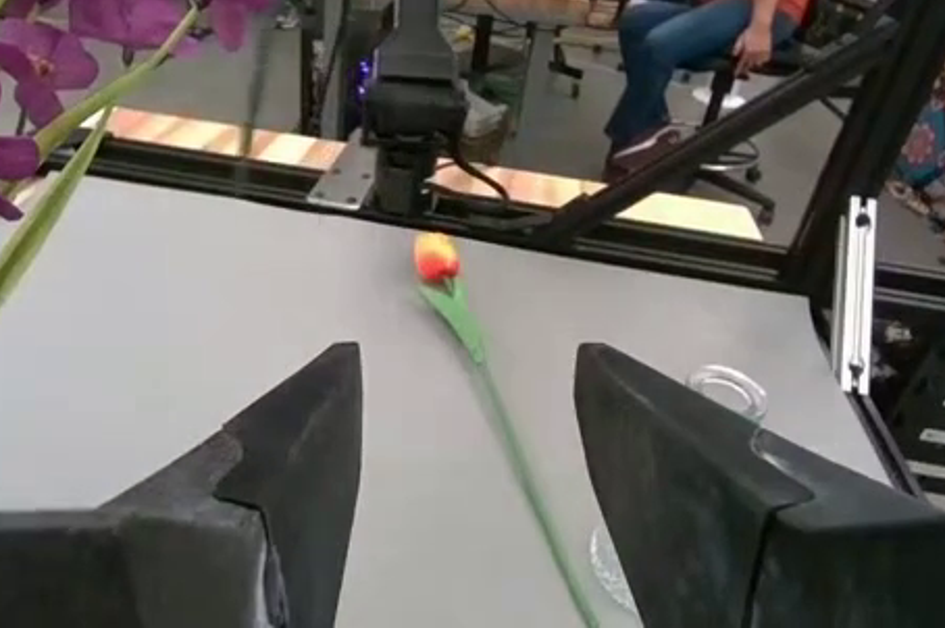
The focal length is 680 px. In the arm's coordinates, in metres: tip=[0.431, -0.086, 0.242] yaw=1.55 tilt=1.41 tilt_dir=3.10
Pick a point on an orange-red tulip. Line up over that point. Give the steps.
Orange-red tulip: pixel (436, 258)
Going straight down, the gripper lands: below the picture
Offset right in the picture ~ 0.035 m
Offset up in the picture ~ 0.395 m
Picture right, in the arm's axes = (cos(yaw), sin(yaw)) = (cos(1.55), sin(1.55)) = (0.021, 1.000)
Picture up, in the arm's axes = (-sin(yaw), cos(yaw)) = (-1.000, 0.021)
Move = offset right * picture right + offset up * picture up = 0.035 * (0.021, 1.000) + 0.395 * (-1.000, 0.021) = (-0.394, 0.043) m
Goal = tip + move = (0.431, -0.086) + (-0.394, 0.043) = (0.037, -0.043) m
Length of the move = sqrt((-0.394)**2 + 0.043**2) = 0.396 m
Lined up before the move (within 0.02 m)? 0.396 >= 0.02, so no
